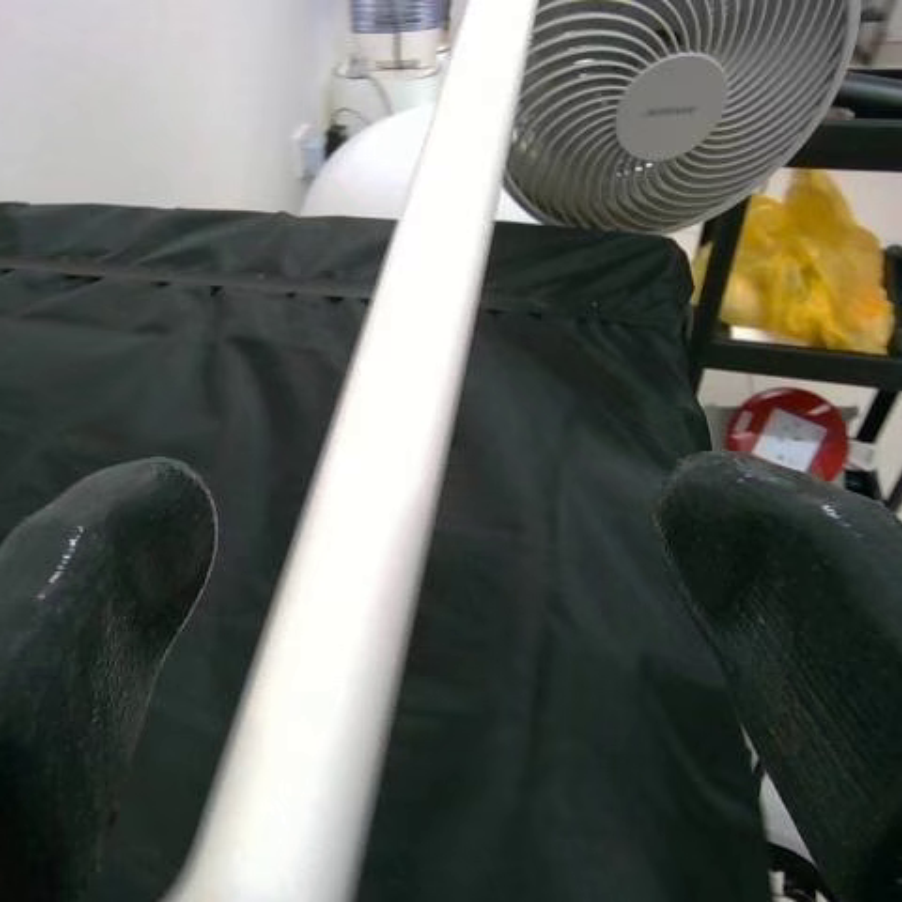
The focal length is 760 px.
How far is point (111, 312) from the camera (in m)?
0.46
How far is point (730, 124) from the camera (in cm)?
52.2
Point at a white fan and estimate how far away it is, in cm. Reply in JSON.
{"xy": [658, 108], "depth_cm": 50.3}
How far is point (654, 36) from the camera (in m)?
0.47
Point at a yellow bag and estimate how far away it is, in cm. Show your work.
Position in the image: (805, 282)
Edges: (800, 342), (840, 193)
Size in pixels = √((840 - 800)² + (342 - 193)²) = 154 px
Actual size ≈ 19.4 cm
Distance from the camera = focal length · actual size / size in pixels = 760 · 19.4 / 154 = 95.7 cm
